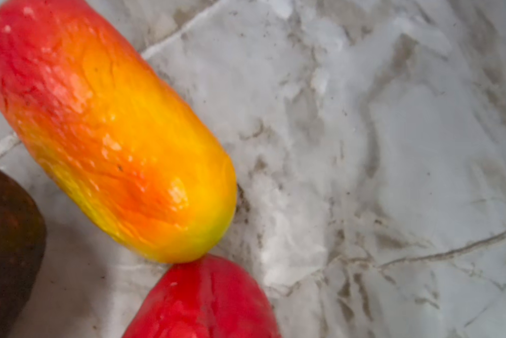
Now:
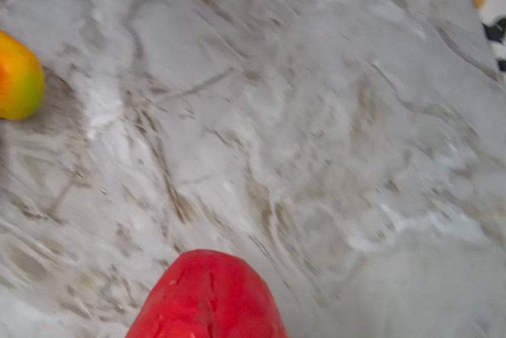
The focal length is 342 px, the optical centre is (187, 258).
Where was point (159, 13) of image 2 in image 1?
[417, 102]
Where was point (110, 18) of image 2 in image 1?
[338, 92]
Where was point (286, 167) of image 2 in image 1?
out of view
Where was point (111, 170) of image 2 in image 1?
out of view
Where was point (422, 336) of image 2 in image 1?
out of view
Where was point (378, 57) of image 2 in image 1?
out of view
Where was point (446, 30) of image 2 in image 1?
out of view
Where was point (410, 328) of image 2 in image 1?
out of view
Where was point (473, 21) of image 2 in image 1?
out of view
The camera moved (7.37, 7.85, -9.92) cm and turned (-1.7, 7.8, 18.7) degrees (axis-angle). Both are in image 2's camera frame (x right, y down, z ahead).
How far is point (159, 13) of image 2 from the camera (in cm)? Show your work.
Match in image 1: (417, 102)
Lens distortion: small, but non-square pixels can throw off triangulation
Depth ≈ 25.4 cm
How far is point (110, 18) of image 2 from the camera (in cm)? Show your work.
Match in image 1: (338, 92)
Lens distortion: small, but non-square pixels can throw off triangulation
Depth ≈ 24.2 cm
